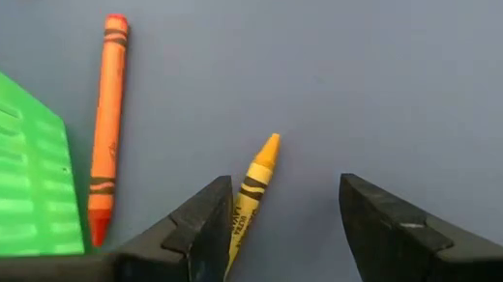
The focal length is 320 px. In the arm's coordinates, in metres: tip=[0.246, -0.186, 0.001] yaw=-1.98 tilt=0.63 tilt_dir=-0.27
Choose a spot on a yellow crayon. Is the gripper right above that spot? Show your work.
Yellow crayon: pixel (255, 184)
Spot straight below the gripper: (285, 195)
Error right in the image ~ -0.011 m
Error up in the image ~ 0.004 m
Image right, in the arm's axes = (cos(yaw), sin(yaw)) = (cos(-1.98), sin(-1.98)) = (-0.398, -0.917)
Image up, in the arm's axes = (-sin(yaw), cos(yaw)) = (0.917, -0.398)
Move = error right * image right + error up * image up = -0.011 * (-0.398, -0.917) + 0.004 * (0.917, -0.398) = (0.008, 0.008) m
Goal = tip + move = (0.246, -0.186) + (0.008, 0.008) = (0.254, -0.178) m
Length of the move = sqrt(0.008**2 + 0.008**2) = 0.011 m
Lined up (within 0.02 m)? 0.011 < 0.02, so yes
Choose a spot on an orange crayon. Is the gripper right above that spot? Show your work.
Orange crayon: pixel (105, 121)
Spot straight below the gripper: (285, 195)
Error right in the image ~ -0.071 m
Error up in the image ~ 0.029 m
Image right, in the arm's axes = (cos(yaw), sin(yaw)) = (cos(-1.98), sin(-1.98)) = (-0.398, -0.917)
Image up, in the arm's axes = (-sin(yaw), cos(yaw)) = (0.917, -0.398)
Move = error right * image right + error up * image up = -0.071 * (-0.398, -0.917) + 0.029 * (0.917, -0.398) = (0.055, 0.054) m
Goal = tip + move = (0.246, -0.186) + (0.055, 0.054) = (0.301, -0.132) m
Length of the move = sqrt(0.055**2 + 0.054**2) = 0.077 m
Lined up (within 0.02 m)? 0.077 >= 0.02, so no
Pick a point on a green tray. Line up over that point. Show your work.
Green tray: pixel (5, 169)
Spot straight below the gripper: (285, 195)
Error right in the image ~ -0.077 m
Error up in the image ~ 0.005 m
Image right, in the arm's axes = (cos(yaw), sin(yaw)) = (cos(-1.98), sin(-1.98)) = (-0.398, -0.917)
Image up, in the arm's axes = (-sin(yaw), cos(yaw)) = (0.917, -0.398)
Move = error right * image right + error up * image up = -0.077 * (-0.398, -0.917) + 0.005 * (0.917, -0.398) = (0.035, 0.069) m
Goal = tip + move = (0.246, -0.186) + (0.035, 0.069) = (0.281, -0.117) m
Length of the move = sqrt(0.035**2 + 0.069**2) = 0.077 m
Lined up before moving (within 0.02 m)? 0.077 >= 0.02, so no
